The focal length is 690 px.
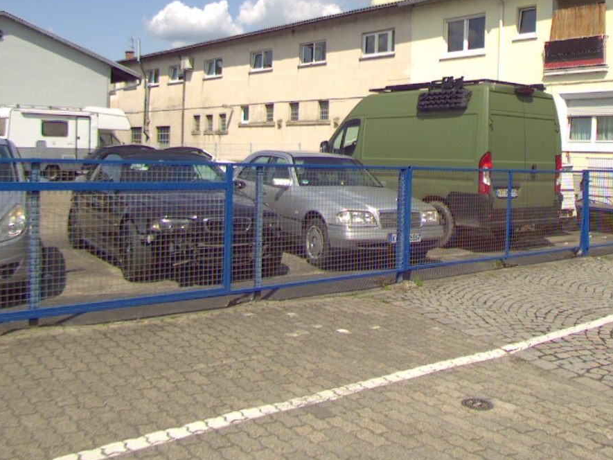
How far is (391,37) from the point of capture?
88.9 feet

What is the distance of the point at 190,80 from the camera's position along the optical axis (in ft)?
130

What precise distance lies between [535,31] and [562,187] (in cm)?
1235

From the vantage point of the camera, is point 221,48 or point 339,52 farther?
point 221,48

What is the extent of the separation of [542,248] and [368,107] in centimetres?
379

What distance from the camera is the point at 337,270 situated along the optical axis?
850 centimetres

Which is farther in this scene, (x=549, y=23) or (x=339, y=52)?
(x=339, y=52)

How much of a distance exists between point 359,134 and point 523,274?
4590mm

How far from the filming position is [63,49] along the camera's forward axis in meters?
33.3

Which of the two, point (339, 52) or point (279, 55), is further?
point (279, 55)

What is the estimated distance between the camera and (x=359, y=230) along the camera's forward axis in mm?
8230

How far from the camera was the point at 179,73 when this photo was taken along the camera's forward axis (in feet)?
152

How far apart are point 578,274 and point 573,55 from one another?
1414 cm

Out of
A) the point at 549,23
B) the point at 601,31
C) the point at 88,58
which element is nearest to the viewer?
the point at 601,31

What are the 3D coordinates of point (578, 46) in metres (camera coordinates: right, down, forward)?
(8.31, -5.39, 20.31)

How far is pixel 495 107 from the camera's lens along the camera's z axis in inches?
394

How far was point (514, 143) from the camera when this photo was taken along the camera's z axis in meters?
10.3

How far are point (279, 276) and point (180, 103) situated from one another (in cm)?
3444

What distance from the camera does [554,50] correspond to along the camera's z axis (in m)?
21.1

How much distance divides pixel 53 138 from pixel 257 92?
36.7 ft

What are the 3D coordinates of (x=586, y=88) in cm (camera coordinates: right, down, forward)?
(857, -416, 2043)

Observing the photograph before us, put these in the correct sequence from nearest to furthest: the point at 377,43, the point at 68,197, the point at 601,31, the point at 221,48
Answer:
the point at 68,197 < the point at 601,31 < the point at 377,43 < the point at 221,48

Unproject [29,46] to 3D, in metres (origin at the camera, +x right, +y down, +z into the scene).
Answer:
(-13.04, -8.32, 32.30)
